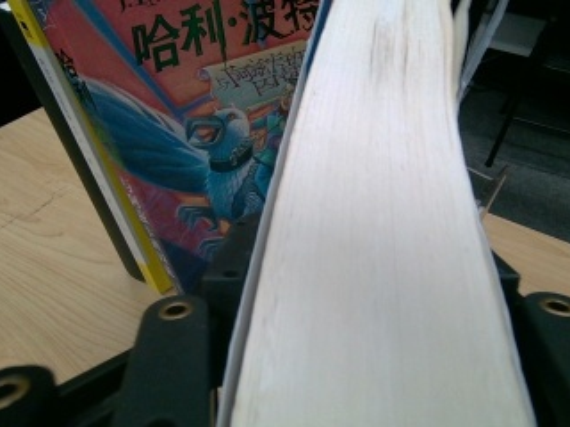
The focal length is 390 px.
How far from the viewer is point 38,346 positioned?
29.8 centimetres

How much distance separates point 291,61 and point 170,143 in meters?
0.094

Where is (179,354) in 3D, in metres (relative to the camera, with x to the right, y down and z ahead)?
(-0.017, 0.023, 0.064)

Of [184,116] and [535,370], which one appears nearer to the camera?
[535,370]

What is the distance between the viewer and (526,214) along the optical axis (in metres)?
1.278

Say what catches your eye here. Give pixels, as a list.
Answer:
- pale page block [378, 223]

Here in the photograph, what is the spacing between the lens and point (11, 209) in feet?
1.299

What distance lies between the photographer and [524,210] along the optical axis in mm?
1287

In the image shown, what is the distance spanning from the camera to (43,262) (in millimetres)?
351

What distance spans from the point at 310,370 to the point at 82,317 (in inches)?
12.10

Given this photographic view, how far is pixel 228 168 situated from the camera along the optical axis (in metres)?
0.254

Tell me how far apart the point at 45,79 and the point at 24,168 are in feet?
0.888

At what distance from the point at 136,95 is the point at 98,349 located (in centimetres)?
19.6

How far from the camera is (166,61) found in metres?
0.210

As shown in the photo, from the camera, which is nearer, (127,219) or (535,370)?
(535,370)

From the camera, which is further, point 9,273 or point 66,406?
point 9,273

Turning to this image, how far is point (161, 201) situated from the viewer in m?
0.233

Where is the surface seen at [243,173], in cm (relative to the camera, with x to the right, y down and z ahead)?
(-2.8, -2.7, 26.2)
